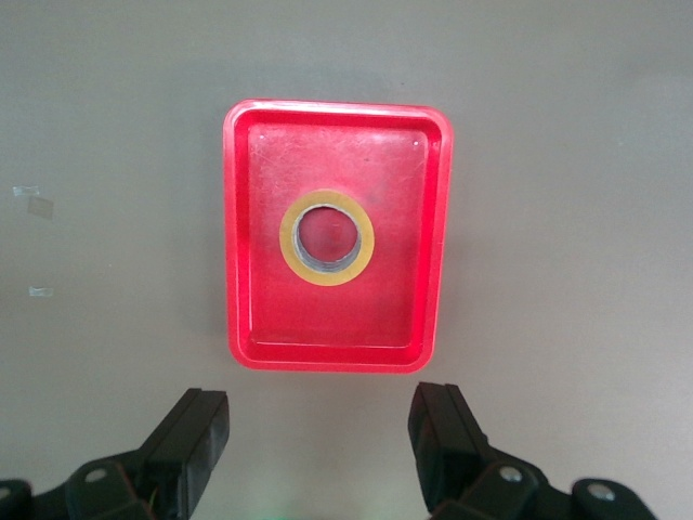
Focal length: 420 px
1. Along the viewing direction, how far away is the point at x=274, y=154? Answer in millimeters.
510 mm
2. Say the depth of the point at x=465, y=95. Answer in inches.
19.7 in
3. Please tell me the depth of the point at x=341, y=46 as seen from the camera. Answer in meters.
0.485 m
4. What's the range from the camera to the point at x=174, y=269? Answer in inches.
21.4 in
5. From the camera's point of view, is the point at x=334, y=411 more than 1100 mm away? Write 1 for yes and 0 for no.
0
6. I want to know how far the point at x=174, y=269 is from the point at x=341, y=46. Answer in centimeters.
34.5 cm
